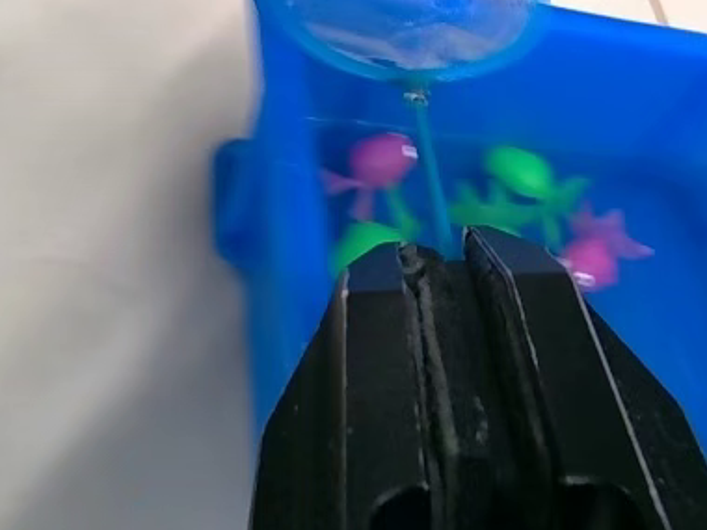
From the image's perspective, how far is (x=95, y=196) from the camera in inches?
8.36

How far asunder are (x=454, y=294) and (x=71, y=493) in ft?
0.440

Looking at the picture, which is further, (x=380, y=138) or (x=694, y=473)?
(x=380, y=138)

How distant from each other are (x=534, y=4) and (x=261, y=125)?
0.079 meters

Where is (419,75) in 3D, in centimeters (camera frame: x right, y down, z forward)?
(1.6, -4.5, 17.2)

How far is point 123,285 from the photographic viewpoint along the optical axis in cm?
20.2

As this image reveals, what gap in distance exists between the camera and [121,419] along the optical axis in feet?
0.610

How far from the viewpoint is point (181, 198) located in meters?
0.218

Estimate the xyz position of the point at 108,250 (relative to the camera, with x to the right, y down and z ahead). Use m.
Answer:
(-0.068, -0.004, 0.206)

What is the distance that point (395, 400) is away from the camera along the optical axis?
0.061m

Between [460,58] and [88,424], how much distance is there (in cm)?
12.9

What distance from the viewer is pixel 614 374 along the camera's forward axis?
6.3 centimetres

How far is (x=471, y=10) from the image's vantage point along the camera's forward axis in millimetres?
185

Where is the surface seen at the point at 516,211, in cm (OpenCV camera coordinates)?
(5.2, -1.7, 23.2)

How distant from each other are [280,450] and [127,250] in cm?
15.8

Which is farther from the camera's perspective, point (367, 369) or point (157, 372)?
point (157, 372)

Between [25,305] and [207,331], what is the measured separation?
0.047m

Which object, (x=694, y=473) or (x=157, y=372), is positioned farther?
(x=157, y=372)

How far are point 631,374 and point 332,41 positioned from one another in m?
0.126

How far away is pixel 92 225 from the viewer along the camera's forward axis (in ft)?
0.681

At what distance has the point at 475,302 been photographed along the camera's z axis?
0.250 ft
